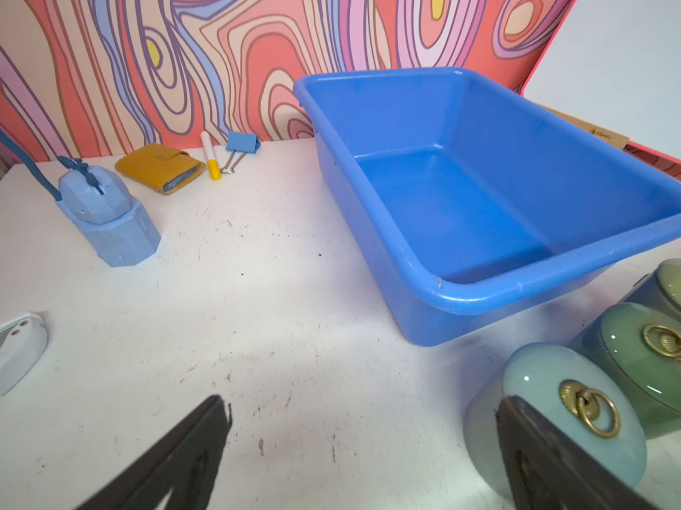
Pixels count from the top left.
In terms of distance to the camera, between the spot at (118,66) and the spot at (268,375) the larger belongs to the spot at (118,66).
The depth of the spot at (191,398) exceeds that of the spot at (177,485) by 173 mm.
The distance between the camera and the spot at (93,323) comes out to 300 mm.
The segment joining the spot at (268,375) and the spot at (30,321) has a length of 216 mm.
Along the camera's viewing axis, the spot at (30,321) is 276 mm out.
